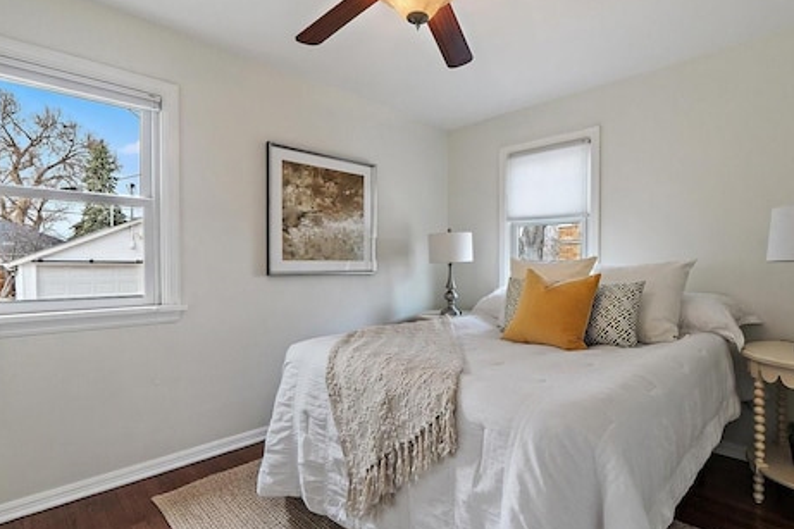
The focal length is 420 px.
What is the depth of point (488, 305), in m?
2.738
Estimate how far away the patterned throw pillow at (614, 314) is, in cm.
204.5
